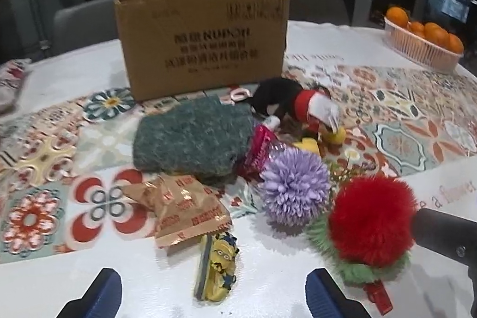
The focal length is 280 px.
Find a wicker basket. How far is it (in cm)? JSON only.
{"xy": [415, 48], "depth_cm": 52.3}
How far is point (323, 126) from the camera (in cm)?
27.3
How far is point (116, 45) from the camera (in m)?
0.58
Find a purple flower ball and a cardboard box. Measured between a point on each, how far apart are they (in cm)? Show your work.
Purple flower ball: at (294, 190), depth ≈ 20.6 cm
Cardboard box: at (205, 33), depth ≈ 32.9 cm
Difference in the image plane ≈ 22.0 cm
Depth difference = 32.9 − 20.6 = 12.3 cm
Total distance = √(difference in the image plane² + depth difference²) = √(22.0² + 12.3²) = 25.2 cm
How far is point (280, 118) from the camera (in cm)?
29.4
